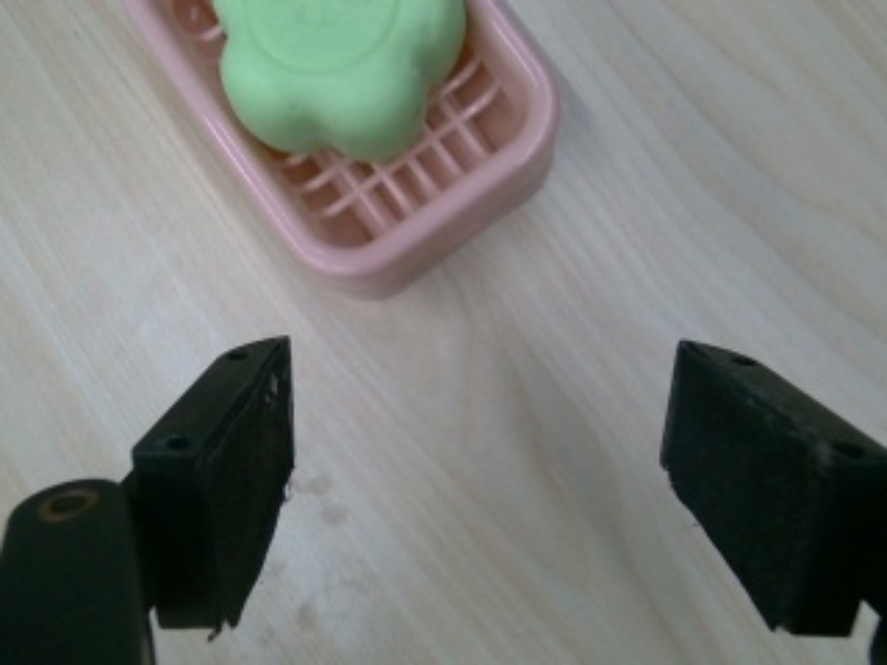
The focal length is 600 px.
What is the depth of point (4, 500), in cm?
19.8
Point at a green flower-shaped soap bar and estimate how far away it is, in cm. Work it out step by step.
Location: (334, 62)
Opposite edges: (223, 80), (442, 80)
Size in pixels = 442 − 223 = 219 px
Actual size ≈ 5.4 cm
Depth = focal length × actual size / size in pixels = 600 × 5.4 / 219 = 14.8 cm
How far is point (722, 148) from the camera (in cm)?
18.2
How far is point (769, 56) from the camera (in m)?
0.182
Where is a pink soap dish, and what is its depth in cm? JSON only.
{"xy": [370, 220], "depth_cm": 17.6}
